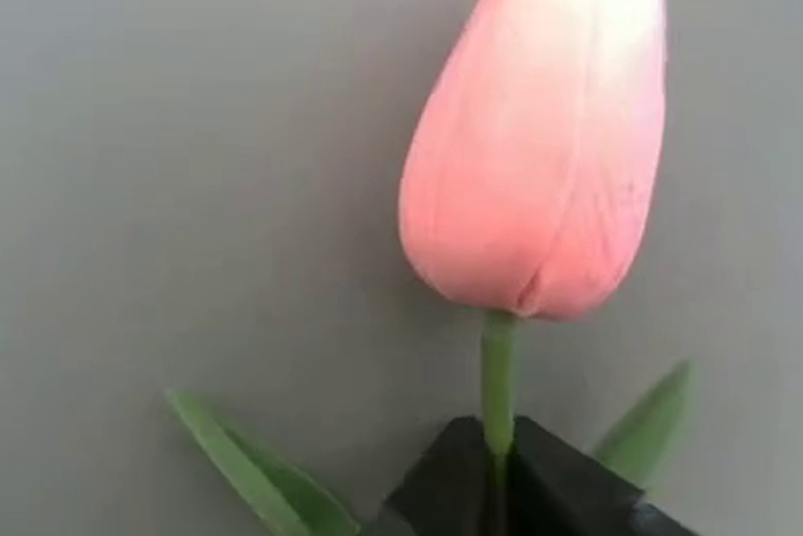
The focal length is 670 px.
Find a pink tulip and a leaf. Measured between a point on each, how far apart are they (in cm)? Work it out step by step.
Pink tulip: pixel (534, 150), depth ≈ 8.0 cm
Leaf: pixel (638, 436), depth ≈ 11.5 cm
Offset across the image ≈ 4.6 cm
Depth offset = 11.5 - 8.0 = 3.5 cm
Distance = √(offset across the image² + depth offset²) = √(4.6² + 3.5²) = 5.8 cm
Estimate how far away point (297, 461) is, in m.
0.100
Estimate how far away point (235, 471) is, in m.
0.093
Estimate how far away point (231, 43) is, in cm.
8.3
